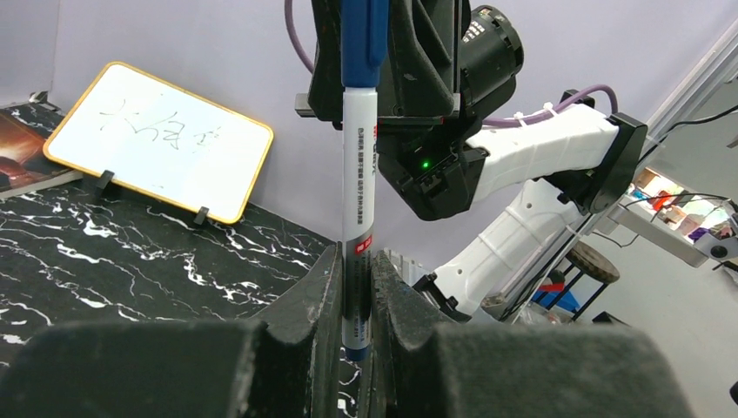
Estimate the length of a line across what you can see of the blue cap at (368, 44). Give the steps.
Physical size ~ 1.2 cm
Opposite edges: (340, 44), (386, 44)
Size in the image = 386 - 340 = 46 px
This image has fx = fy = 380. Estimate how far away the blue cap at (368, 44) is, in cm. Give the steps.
Depth = focal length * physical size / size in the image = 380 * 1.2 / 46 = 9.9 cm
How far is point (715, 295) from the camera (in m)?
2.07
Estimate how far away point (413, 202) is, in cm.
30.9
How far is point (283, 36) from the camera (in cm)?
65.2
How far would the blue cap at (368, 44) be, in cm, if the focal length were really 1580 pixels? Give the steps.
Depth = focal length * physical size / size in the image = 1580 * 1.2 / 46 = 41.2 cm
